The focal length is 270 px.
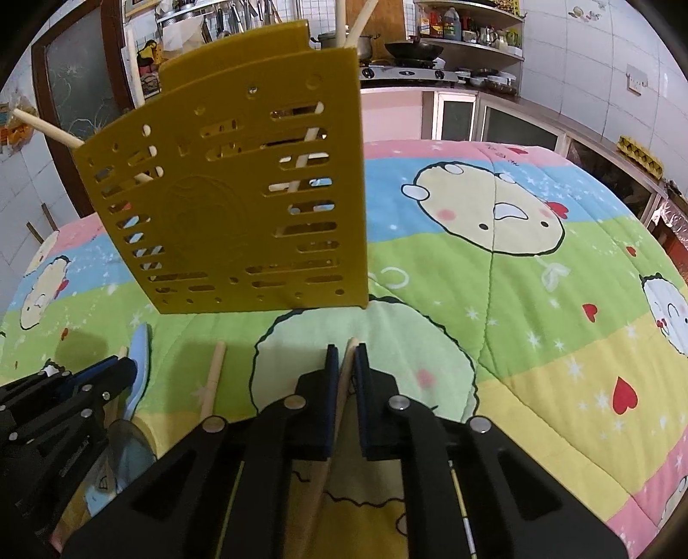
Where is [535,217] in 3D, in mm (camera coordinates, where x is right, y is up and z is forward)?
(172, 58, 188)

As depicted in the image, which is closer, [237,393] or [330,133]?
[330,133]

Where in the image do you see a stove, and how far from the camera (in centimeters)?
(404, 72), 91.3 centimeters

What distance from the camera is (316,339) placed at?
0.458ft

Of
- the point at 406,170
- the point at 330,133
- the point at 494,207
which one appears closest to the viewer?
the point at 330,133

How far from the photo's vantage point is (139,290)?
0.175 metres

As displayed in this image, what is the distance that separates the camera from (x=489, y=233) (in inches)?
7.16

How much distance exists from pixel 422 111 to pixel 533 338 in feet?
4.390

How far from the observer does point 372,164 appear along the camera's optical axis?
0.263 metres

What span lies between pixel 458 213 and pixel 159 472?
239mm

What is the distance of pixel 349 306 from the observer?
154 mm

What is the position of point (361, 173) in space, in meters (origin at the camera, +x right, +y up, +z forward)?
(0.007, 0.044, 0.101)

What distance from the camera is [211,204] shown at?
0.105 metres

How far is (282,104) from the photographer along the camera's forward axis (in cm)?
7.9

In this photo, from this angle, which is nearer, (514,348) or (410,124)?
(514,348)

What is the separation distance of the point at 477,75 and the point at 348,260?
205.5 centimetres

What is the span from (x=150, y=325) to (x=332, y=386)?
15.0 cm

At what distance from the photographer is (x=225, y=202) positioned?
0.346 ft
